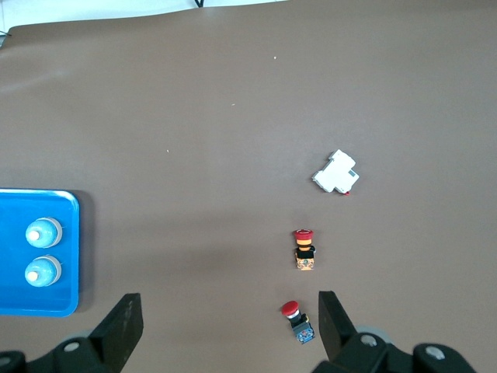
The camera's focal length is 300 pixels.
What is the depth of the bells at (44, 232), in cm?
60.0
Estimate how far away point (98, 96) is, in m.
0.635
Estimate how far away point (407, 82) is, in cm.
60.7
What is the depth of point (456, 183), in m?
0.609
